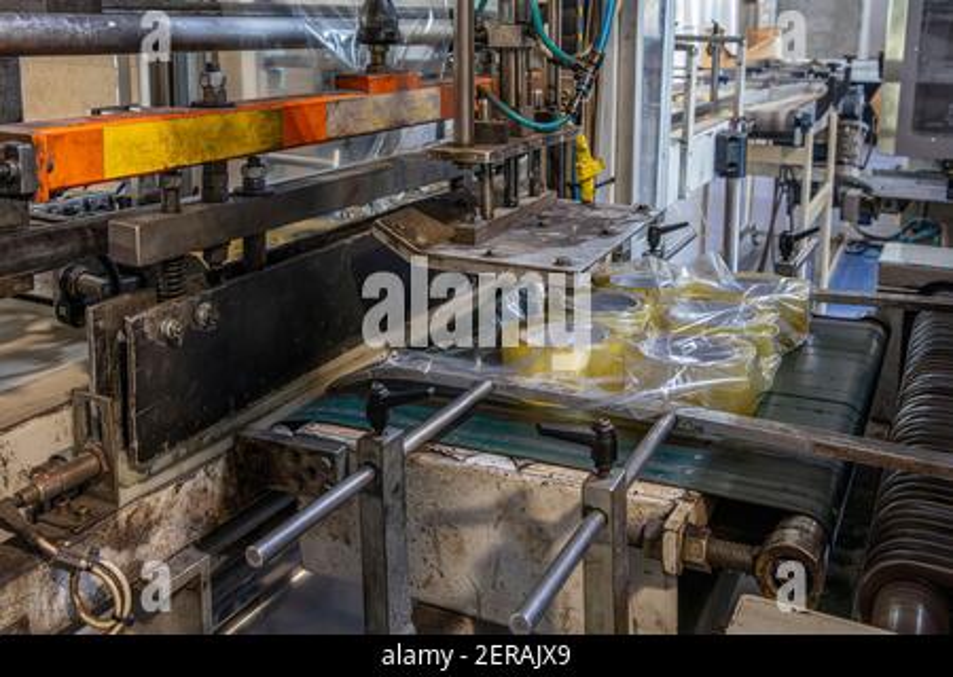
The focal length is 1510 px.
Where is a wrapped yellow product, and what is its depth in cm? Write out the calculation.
Pixel: (697, 373)
Edge pixels: (625, 362), (763, 381)
Size in the image = √((763 - 625)² + (381 - 362)²) = 139 px
Real size ≈ 12.1 cm
Distance from the camera = focal length × real size / size in the image = 1510 × 12.1 / 139 = 131.4 cm
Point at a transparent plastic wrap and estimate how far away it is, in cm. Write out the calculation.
Pixel: (640, 337)
Edge pixels: (390, 358), (805, 324)
Size in the image = √((805 - 390)² + (358 - 324)²) = 416 px
Real size ≈ 37.7 cm
Distance from the camera = focal length × real size / size in the image = 1510 × 37.7 / 416 = 136.8 cm
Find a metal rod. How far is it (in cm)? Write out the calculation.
Pixel: (308, 519)
Edge pixels: (248, 561), (373, 470)
Size in the image = √((373 - 248)² + (561 - 470)²) = 155 px
Real size ≈ 10.2 cm
Distance from the camera = focal length × real size / size in the image = 1510 × 10.2 / 155 = 99.4 cm
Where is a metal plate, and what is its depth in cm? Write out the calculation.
Pixel: (528, 240)
Edge pixels: (384, 242), (657, 216)
Size in the image = √((657 - 384)² + (242 - 216)²) = 274 px
Real size ≈ 23.5 cm
Distance from the camera = focal length × real size / size in the image = 1510 × 23.5 / 274 = 129.5 cm
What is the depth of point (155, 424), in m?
1.16
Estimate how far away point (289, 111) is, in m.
1.24
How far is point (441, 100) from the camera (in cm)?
144.6
